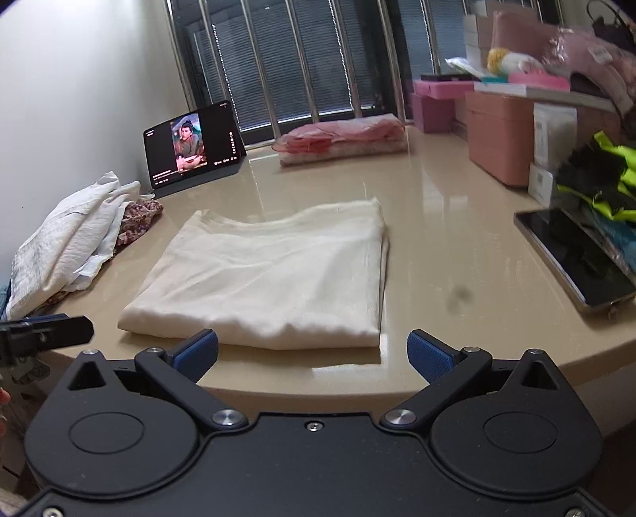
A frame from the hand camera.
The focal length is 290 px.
<question>Say which is nearer to the lens: the spot at pixel (104, 126) or the spot at pixel (343, 170). Tell me briefly.</question>
<answer>Looks like the spot at pixel (343, 170).</answer>
<question>Let me know the depth of the spot at pixel (137, 65). Tell me briefly.</question>
<answer>Approximately 27.5 inches.</answer>
<question>In this picture, how far from the camera is the spot at pixel (282, 225)? Tell me briefly.</question>
<answer>Close to 14.7 inches.</answer>
<question>Order the spot at pixel (234, 322) and the spot at pixel (197, 132) by distance to the camera: which is closest? Tell me briefly.</question>
<answer>The spot at pixel (234, 322), by the look of it.</answer>
<question>From this vantage point, how far off is the spot at pixel (443, 314)? Tell me briefly.</question>
<answer>Approximately 8.1 inches.</answer>
<question>So how far is the spot at pixel (104, 126) from the spot at pixel (443, 314)? Tell me briefly.</question>
<answer>Best guess: 35.2 inches.</answer>
